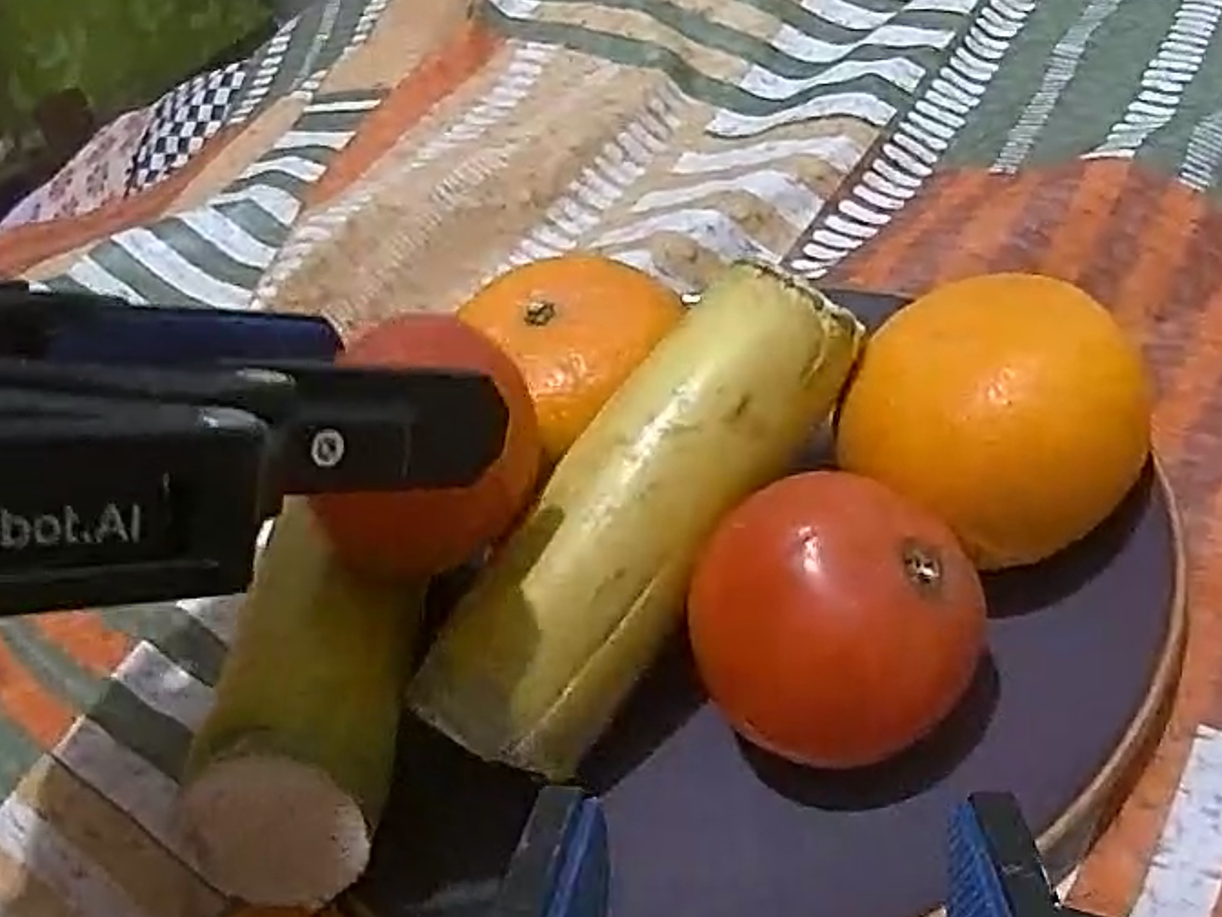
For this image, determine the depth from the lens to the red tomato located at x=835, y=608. Close to 17.1 cm.
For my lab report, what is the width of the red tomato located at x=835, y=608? About 4.8 cm.
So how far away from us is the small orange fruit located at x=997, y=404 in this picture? Somewhere near 19.5 cm.
